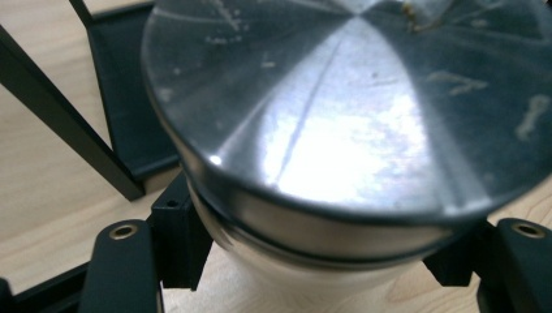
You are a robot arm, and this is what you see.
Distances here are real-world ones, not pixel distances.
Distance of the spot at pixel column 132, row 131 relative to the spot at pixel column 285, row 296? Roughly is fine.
~5 in
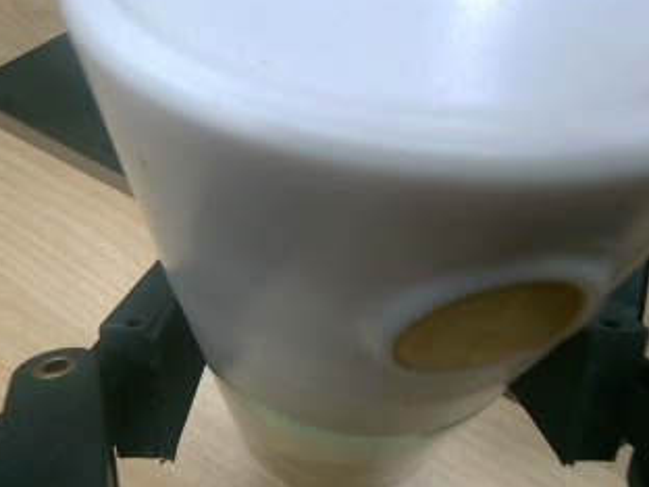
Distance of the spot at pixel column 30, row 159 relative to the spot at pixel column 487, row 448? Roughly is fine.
~10 in
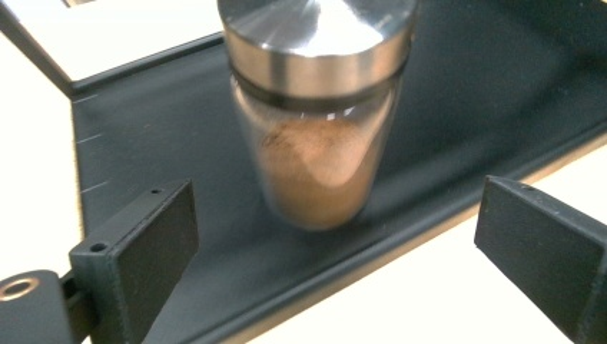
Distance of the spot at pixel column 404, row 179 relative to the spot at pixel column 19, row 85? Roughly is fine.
~12 in
